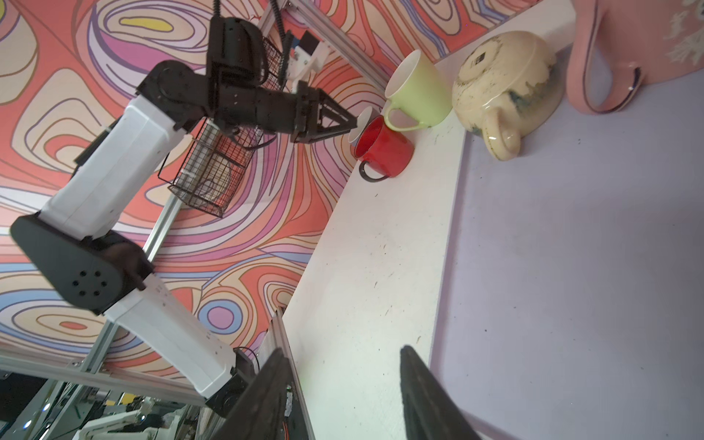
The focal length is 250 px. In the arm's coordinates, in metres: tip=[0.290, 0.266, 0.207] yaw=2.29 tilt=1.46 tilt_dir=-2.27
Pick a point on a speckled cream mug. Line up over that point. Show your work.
Speckled cream mug: at (507, 87)
Spot straight below the gripper: below the image
Offset right in the image: about 0.142 m
Offset up in the image: about 0.227 m
Image right, in the arm's axes = (cos(yaw), sin(yaw)) = (cos(2.29), sin(2.29)) = (-0.659, 0.752)
Image up, in the arm's axes = (-sin(yaw), cos(yaw)) = (-0.752, -0.659)
Move = offset right * image right + offset up * image up = 0.142 * (-0.659, 0.752) + 0.227 * (-0.752, -0.659) = (-0.264, -0.043) m
New position = tip + move = (0.290, 0.266) + (-0.264, -0.043) = (0.026, 0.223) m
Distance to move = sqrt((-0.264)^2 + (-0.043)^2) = 0.267 m
Lined up before the move (within 0.02 m)? 0.267 >= 0.02, so no
